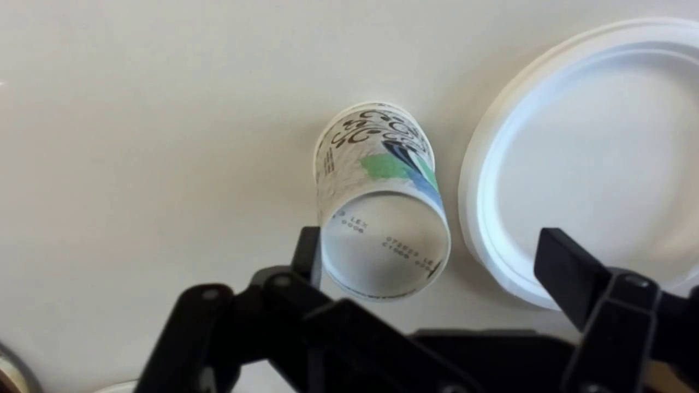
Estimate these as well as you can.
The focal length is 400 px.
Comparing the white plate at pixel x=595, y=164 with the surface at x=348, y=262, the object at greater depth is the white plate at pixel x=595, y=164.
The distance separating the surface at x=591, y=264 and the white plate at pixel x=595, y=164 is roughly 217mm.
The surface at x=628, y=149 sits 302mm from the camera.
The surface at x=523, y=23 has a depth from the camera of 269mm.
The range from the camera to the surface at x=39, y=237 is 325mm.
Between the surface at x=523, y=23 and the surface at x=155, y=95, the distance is 258mm.
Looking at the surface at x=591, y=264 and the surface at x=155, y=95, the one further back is the surface at x=155, y=95.
